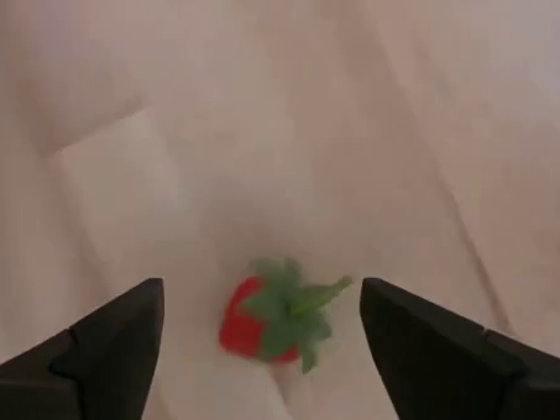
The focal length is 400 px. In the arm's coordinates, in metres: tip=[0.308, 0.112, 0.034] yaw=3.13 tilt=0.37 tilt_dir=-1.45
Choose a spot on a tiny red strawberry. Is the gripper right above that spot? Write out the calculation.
Tiny red strawberry: pixel (273, 324)
Going straight down, the gripper lands at: (263, 271)
Gap right in the image ≈ 0.003 m
Gap up in the image ≈ -0.020 m
Image right, in the arm's axes = (cos(yaw), sin(yaw)) = (cos(3.13), sin(3.13)) = (-1.000, 0.012)
Image up, in the arm's axes = (-sin(yaw), cos(yaw)) = (-0.012, -1.000)
Move = gap right × image right + gap up × image up = 0.003 × (-1.000, 0.012) + (-0.020) × (-0.012, -1.000) = (-0.003, 0.020) m
New position = tip + move = (0.308, 0.112) + (-0.003, 0.020) = (0.305, 0.132) m
Distance to move = √((-0.003)² + 0.020²) = 0.02022 m
Lined up (within 0.02 m)? 0.02022 ≥ 0.02, so no
